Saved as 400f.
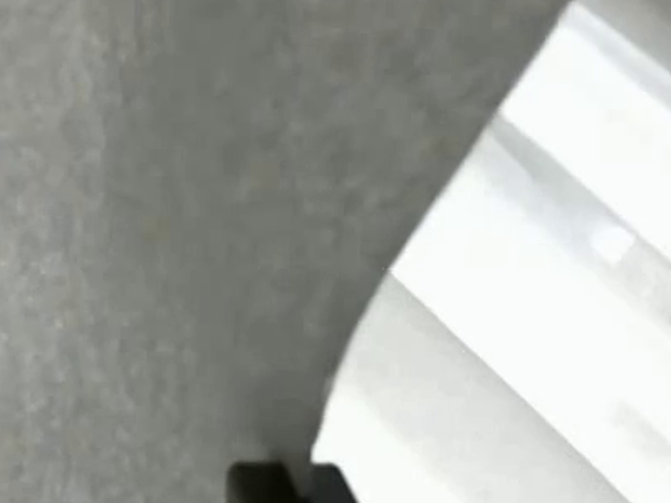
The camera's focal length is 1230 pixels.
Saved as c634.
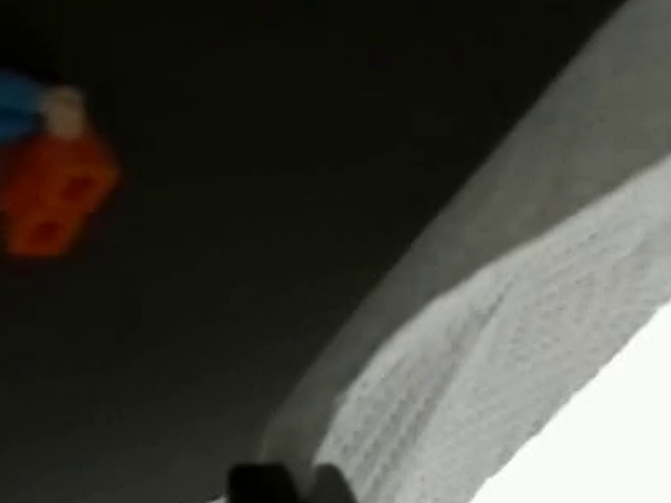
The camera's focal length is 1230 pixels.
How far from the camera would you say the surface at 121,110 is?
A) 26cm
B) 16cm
B)
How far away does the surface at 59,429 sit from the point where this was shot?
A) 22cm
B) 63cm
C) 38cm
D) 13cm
A)
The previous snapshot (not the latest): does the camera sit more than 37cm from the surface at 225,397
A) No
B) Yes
A)
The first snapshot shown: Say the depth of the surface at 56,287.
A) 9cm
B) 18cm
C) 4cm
B)
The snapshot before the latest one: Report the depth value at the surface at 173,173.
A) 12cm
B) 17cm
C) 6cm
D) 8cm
B)
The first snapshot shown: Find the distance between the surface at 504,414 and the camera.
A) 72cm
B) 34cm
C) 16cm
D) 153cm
A)
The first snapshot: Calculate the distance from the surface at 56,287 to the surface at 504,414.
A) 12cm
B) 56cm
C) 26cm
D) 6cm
B)
